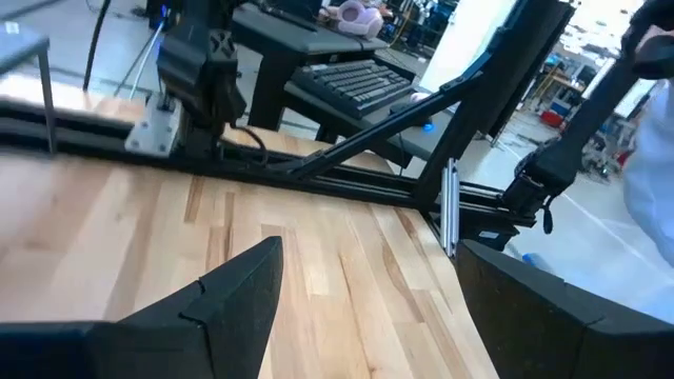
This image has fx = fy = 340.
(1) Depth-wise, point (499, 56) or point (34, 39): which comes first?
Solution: Of point (499, 56) and point (34, 39), the lower depth value goes to point (34, 39).
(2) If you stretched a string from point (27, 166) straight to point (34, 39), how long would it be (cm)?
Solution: A straight line from point (27, 166) to point (34, 39) would be 13.5 cm long.
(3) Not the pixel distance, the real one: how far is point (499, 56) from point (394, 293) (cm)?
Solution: As the crow flies, point (499, 56) to point (394, 293) is 33.7 cm.
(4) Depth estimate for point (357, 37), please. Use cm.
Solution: Point (357, 37) has a depth from the camera of 98.8 cm.
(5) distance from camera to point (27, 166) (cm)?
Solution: The distance from the camera to point (27, 166) is 35.9 cm.
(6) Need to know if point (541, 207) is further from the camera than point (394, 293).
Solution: Yes.
